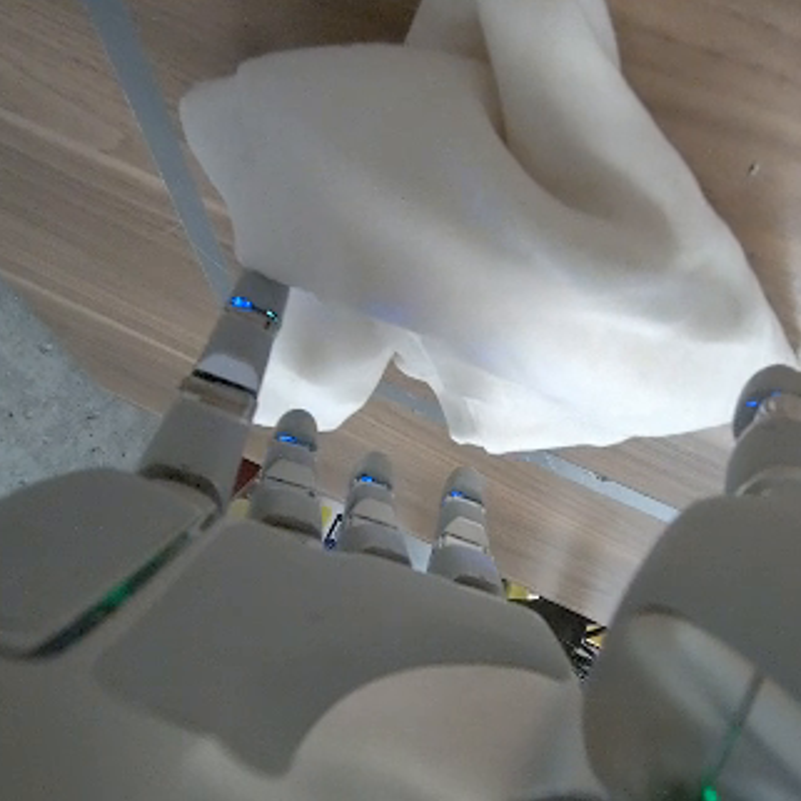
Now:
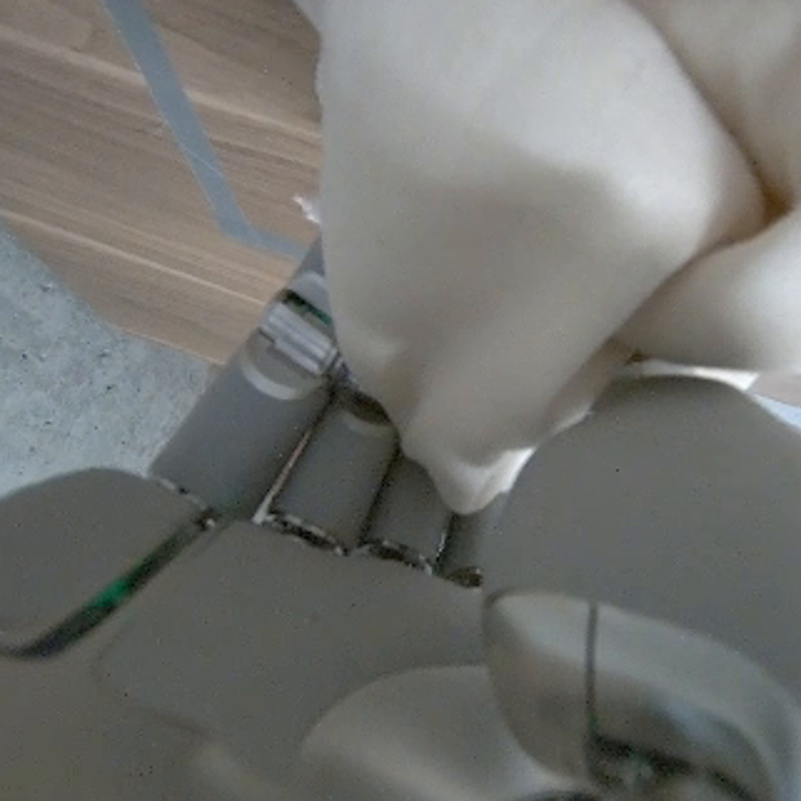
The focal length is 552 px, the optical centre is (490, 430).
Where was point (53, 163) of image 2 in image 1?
[69, 243]
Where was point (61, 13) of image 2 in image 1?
[95, 121]
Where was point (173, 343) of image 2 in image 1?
[164, 414]
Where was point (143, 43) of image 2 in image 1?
[169, 155]
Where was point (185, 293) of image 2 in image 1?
[182, 371]
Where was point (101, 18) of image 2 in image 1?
[132, 130]
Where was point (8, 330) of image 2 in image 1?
out of view
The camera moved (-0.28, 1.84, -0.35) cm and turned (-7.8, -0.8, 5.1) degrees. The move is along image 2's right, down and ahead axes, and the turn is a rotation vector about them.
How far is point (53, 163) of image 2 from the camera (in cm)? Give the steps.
In image 1: (69, 243)
Lens distortion: small, but non-square pixels can throw off triangulation
Estimated depth ≈ 32.0 cm
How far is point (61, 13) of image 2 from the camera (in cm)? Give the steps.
In image 1: (95, 121)
Lens distortion: small, but non-square pixels can throw off triangulation
Estimated depth ≈ 22.1 cm
